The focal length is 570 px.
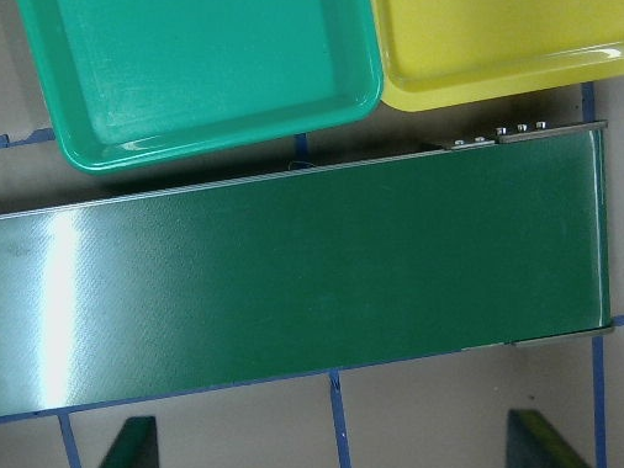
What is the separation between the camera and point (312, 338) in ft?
1.41

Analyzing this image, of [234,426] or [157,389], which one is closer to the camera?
[157,389]

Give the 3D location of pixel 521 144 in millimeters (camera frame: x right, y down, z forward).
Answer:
(146, -63, 406)

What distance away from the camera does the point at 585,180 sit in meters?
0.42

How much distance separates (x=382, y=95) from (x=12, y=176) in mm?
303

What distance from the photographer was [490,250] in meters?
0.42

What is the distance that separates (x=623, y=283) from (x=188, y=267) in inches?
14.72

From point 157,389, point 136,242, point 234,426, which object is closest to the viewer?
point 136,242

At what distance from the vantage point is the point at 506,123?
1.552ft

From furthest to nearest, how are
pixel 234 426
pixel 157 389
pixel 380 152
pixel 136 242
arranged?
pixel 234 426 → pixel 380 152 → pixel 157 389 → pixel 136 242

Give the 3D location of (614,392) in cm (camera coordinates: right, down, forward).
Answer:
(27.5, 14.4, 53.6)

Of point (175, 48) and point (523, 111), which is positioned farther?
point (523, 111)

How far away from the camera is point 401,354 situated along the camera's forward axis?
0.43m

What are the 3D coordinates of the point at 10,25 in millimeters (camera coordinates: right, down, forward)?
(-233, -161, 428)

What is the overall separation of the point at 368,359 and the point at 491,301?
0.330 feet

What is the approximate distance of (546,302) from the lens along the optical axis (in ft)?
1.42

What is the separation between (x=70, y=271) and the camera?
1.331 ft

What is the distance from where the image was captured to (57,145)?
1.481ft

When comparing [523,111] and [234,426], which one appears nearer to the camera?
[523,111]

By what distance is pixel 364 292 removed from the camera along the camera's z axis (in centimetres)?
42.3

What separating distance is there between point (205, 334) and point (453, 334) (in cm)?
18.4

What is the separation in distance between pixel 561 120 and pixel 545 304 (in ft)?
0.51

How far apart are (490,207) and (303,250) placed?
0.447ft
